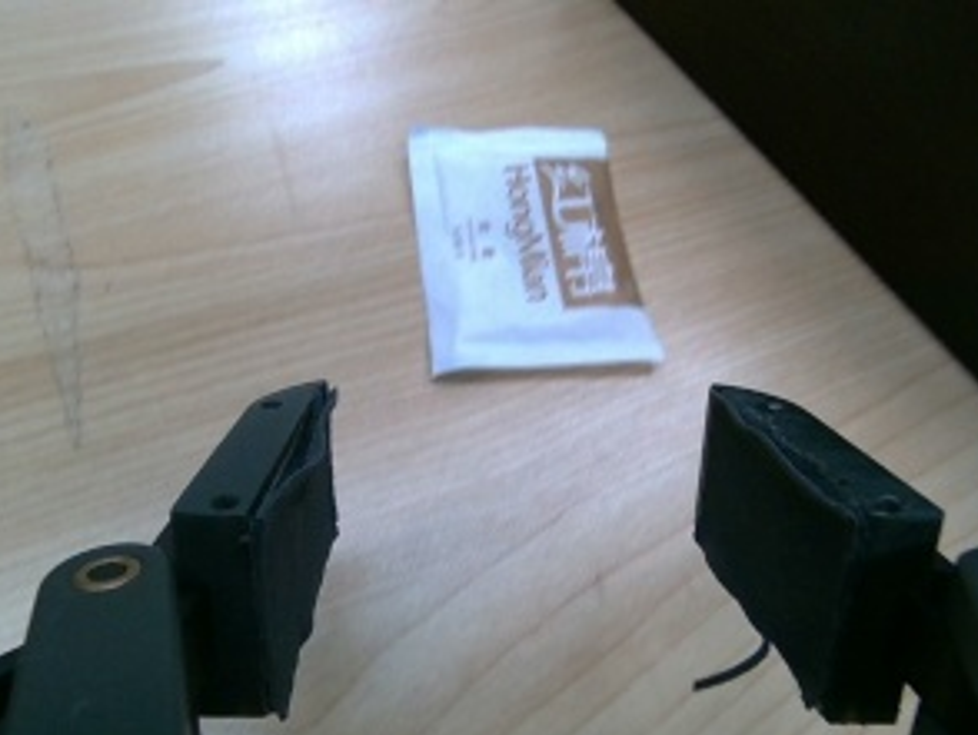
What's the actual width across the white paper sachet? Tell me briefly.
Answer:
0.047 meters
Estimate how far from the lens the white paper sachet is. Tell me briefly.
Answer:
The depth is 0.161 meters.
